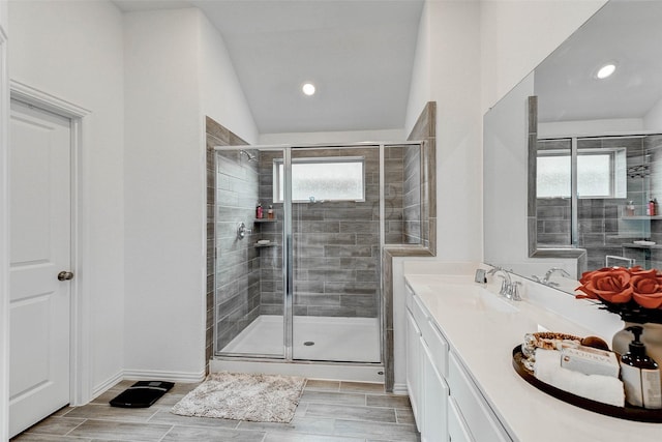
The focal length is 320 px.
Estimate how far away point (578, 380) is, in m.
0.78
